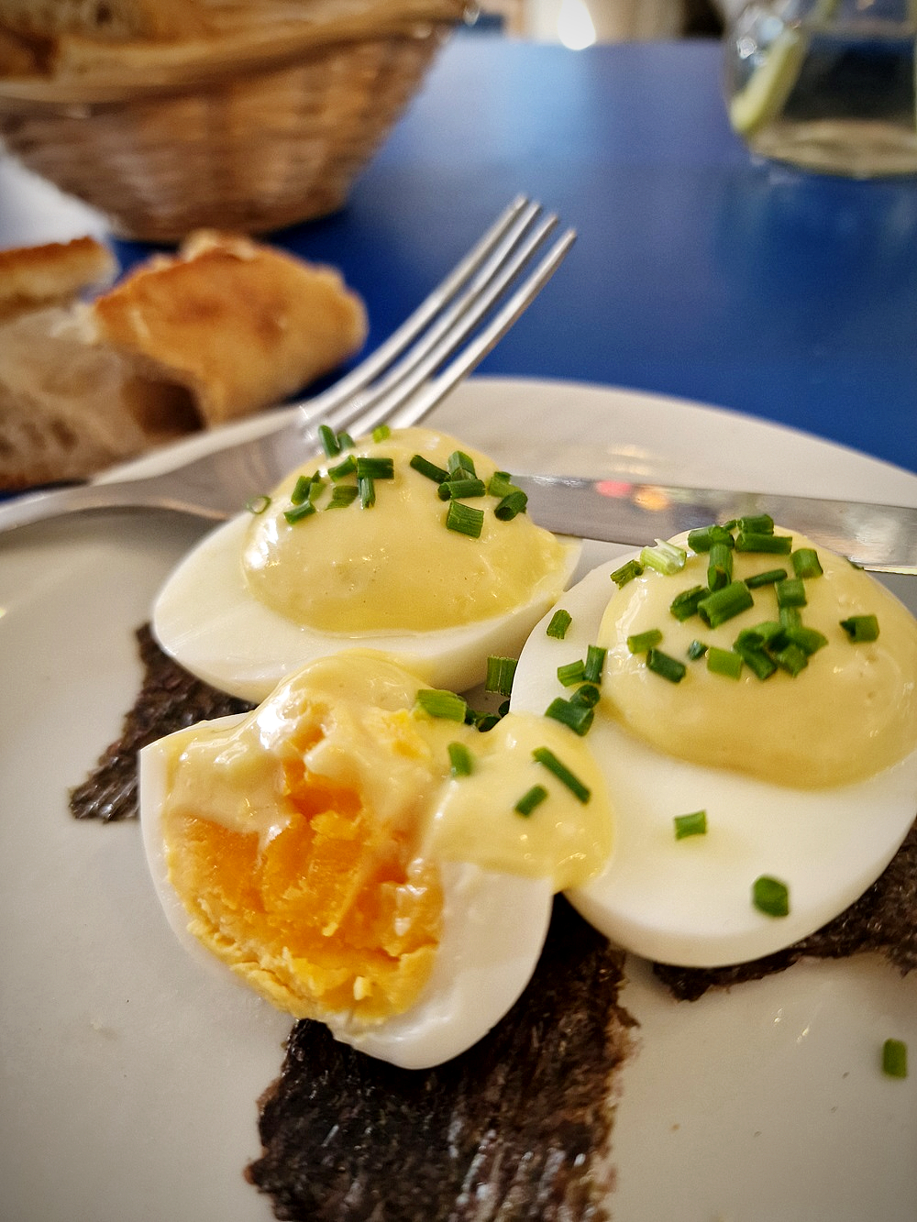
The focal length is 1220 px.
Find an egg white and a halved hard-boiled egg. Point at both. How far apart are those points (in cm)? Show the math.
Egg white: at (285, 645), depth ≈ 14.9 cm
Halved hard-boiled egg: at (374, 852), depth ≈ 12.3 cm
Gap across the image ≈ 2.4 cm
Depth gap = 14.9 - 12.3 = 2.6 cm
Distance = √(gap across the image² + depth gap²) = √(2.4² + 2.6²) = 3.5 cm
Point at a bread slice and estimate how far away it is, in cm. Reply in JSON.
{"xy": [231, 323], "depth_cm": 21.2}
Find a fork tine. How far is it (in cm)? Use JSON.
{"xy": [462, 333], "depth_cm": 20.3}
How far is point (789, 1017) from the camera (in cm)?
12.5
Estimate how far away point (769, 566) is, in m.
0.135
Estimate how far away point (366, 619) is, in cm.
14.8
